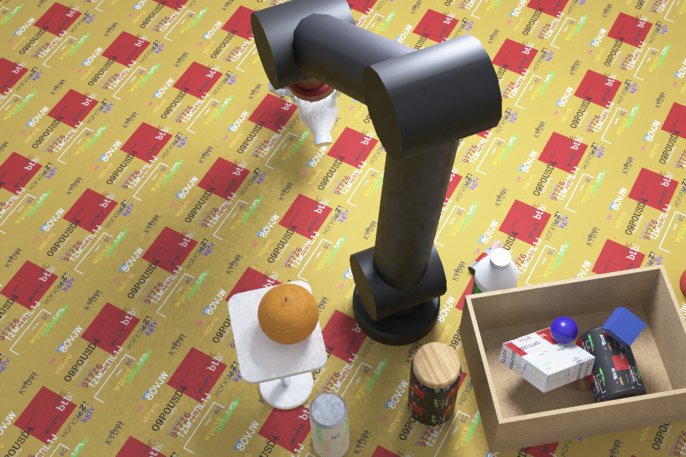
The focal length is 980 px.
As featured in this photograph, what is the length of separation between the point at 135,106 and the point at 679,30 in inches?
40.69

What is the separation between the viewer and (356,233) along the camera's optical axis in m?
1.629

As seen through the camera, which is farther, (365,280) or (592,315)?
(592,315)

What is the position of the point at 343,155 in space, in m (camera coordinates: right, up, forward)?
(0.001, 0.129, 1.716)

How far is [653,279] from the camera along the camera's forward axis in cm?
147.2

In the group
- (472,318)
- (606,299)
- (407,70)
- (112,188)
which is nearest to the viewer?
(407,70)

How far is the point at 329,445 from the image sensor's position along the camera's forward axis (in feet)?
4.490

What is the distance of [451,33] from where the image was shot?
1863 millimetres

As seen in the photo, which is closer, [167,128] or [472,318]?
[472,318]

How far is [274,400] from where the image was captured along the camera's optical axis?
1.466 metres

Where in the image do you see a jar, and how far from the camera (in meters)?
(434, 383), 1.321 meters

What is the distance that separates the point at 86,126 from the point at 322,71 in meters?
0.748

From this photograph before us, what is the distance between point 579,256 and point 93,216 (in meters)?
0.817

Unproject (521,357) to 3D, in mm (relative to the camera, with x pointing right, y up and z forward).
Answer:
(255, -184, 1395)

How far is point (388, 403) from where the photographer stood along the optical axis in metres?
1.468

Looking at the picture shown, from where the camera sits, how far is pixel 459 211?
164.8 centimetres

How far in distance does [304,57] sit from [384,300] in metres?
0.397

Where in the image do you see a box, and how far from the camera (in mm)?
(546,360), 1391 mm

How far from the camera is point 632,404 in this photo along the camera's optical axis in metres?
1.345
